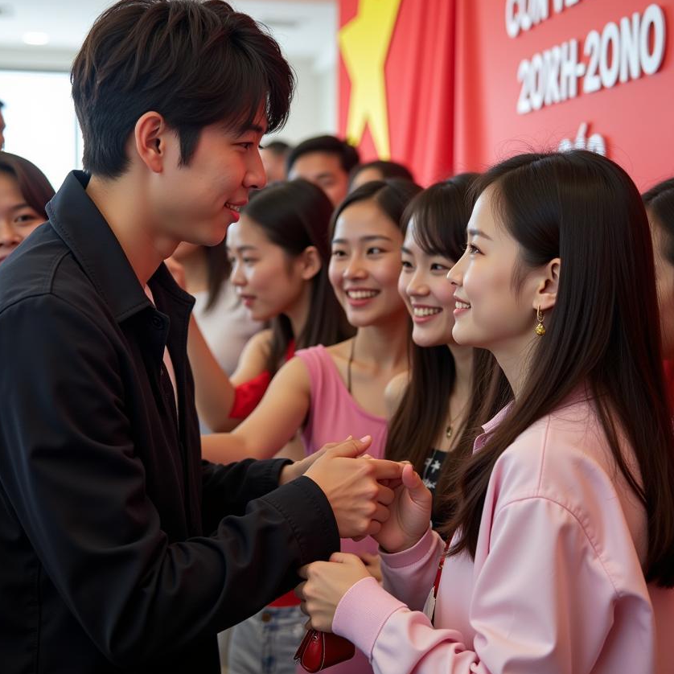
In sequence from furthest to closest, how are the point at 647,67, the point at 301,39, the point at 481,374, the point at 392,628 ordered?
the point at 301,39, the point at 647,67, the point at 481,374, the point at 392,628

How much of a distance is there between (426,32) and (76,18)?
577 cm

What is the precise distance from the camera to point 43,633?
1.11m

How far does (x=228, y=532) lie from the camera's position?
114 cm

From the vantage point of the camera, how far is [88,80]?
1.23 metres

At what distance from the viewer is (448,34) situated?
3.84m

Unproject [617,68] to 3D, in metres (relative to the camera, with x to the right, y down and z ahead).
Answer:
(0.79, -0.76, 2.51)

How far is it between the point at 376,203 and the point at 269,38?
872 millimetres

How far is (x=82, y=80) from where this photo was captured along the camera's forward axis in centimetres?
125

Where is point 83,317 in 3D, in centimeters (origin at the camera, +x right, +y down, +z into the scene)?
(-30, -2, 106)

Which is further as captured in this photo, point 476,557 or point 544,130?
point 544,130

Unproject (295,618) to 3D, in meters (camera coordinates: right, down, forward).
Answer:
(-0.09, 0.61, 1.94)

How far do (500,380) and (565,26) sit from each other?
184 centimetres

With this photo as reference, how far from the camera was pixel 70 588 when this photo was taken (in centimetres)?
103

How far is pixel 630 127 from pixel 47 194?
5.16 ft

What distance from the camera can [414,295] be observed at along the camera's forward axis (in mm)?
1808

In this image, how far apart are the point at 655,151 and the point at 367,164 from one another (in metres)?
1.21

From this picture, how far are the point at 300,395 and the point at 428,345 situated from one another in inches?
14.6

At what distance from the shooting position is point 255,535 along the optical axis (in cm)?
113

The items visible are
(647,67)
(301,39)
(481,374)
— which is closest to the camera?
(481,374)

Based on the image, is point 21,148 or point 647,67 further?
point 21,148

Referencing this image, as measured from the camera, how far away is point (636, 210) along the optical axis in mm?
1145
